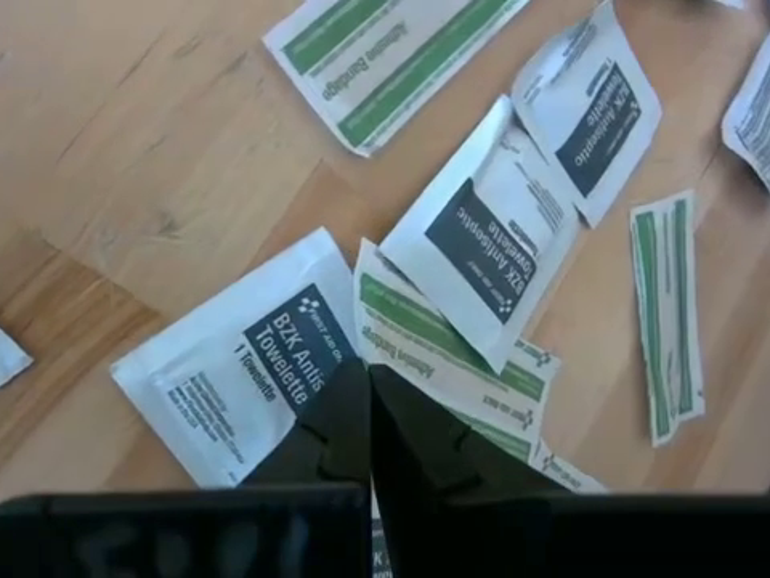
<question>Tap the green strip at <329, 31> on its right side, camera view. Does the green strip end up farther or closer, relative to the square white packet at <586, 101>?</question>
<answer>farther</answer>
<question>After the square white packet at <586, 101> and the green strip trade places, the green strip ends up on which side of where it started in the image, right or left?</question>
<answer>right</answer>
